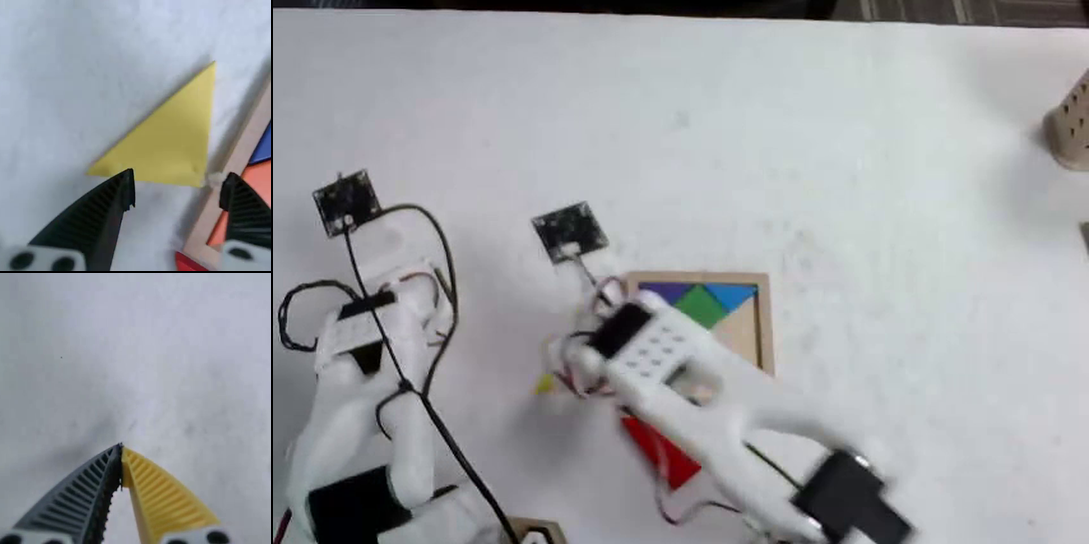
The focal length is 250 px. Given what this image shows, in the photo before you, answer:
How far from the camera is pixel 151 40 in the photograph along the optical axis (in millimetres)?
136

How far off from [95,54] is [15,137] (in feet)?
0.234

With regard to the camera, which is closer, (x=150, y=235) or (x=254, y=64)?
(x=254, y=64)

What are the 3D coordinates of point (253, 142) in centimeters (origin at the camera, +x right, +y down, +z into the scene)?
(6.2, 0.4, 13.2)

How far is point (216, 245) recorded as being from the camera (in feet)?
0.490

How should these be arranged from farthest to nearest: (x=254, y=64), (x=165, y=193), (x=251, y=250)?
(x=165, y=193) → (x=254, y=64) → (x=251, y=250)

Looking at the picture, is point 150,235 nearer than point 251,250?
No

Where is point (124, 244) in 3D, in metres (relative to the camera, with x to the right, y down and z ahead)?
(-0.007, 0.069, 0.162)

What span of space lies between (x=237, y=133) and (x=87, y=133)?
0.282 ft

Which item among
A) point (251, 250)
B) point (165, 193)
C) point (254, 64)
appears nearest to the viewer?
point (251, 250)

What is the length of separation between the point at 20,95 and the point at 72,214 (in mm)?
93

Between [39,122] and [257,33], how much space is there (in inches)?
5.15

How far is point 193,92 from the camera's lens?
5.30 inches

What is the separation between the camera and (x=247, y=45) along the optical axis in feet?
0.419

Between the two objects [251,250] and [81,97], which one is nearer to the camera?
[251,250]

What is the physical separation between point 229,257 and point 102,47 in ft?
0.388

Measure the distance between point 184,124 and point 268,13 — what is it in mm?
69

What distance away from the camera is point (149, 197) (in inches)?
6.04

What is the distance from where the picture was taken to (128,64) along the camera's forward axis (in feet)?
0.462

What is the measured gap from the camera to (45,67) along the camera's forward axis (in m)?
0.150

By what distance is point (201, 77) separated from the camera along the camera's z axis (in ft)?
0.433

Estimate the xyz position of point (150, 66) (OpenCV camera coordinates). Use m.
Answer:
(0.008, -0.038, 0.139)

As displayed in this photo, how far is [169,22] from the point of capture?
133 millimetres
